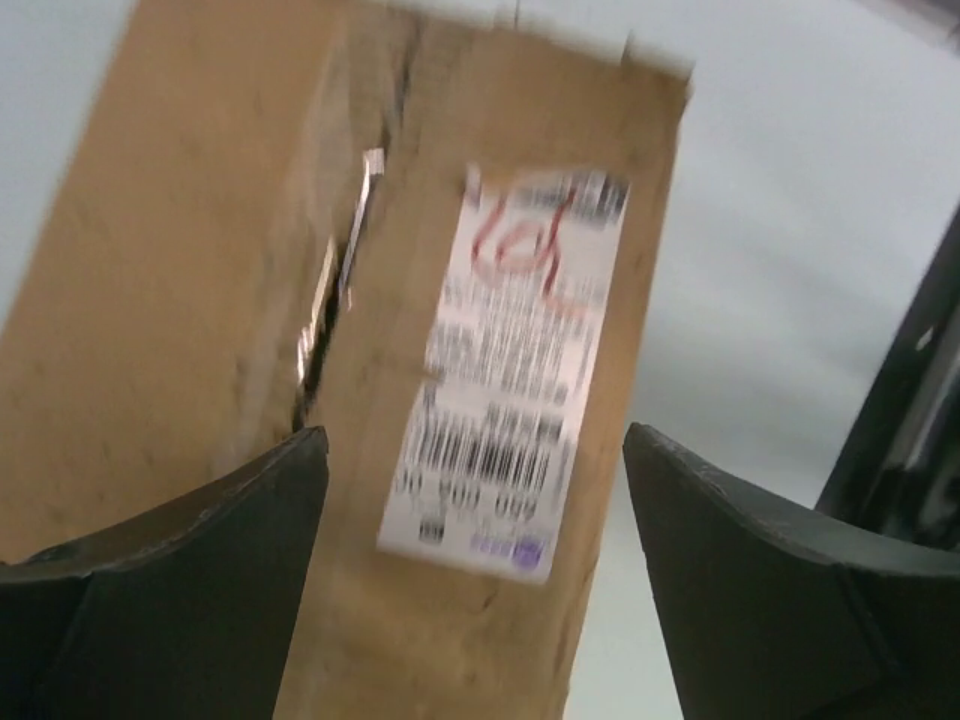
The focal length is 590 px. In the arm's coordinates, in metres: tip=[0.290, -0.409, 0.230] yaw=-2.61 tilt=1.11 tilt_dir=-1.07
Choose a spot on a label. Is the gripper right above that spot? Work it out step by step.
Label: pixel (510, 377)
Where the gripper would land: (477, 434)
Offset right in the image ~ 0.009 m
Offset up in the image ~ 0.017 m
Image right, in the arm's axes = (cos(yaw), sin(yaw)) = (cos(-2.61), sin(-2.61)) = (-0.862, -0.507)
Image up, in the arm's axes = (-sin(yaw), cos(yaw)) = (0.507, -0.862)
Move = offset right * image right + offset up * image up = 0.009 * (-0.862, -0.507) + 0.017 * (0.507, -0.862) = (0.001, -0.019) m
New position = tip + move = (0.290, -0.409) + (0.001, -0.019) = (0.291, -0.428) m
Distance to move = sqrt(0.001**2 + (-0.019)**2) = 0.019 m
Lined up (within 0.02 m)? 0.019 < 0.02, so yes
